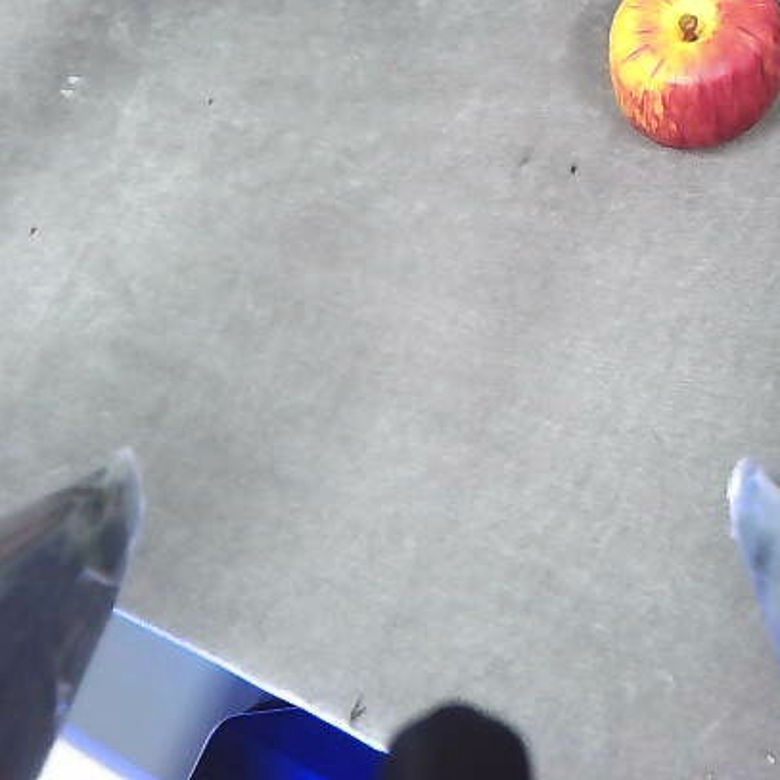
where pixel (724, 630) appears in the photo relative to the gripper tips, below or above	below
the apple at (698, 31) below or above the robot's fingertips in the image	above
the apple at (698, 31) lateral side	right
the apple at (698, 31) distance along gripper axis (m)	0.240
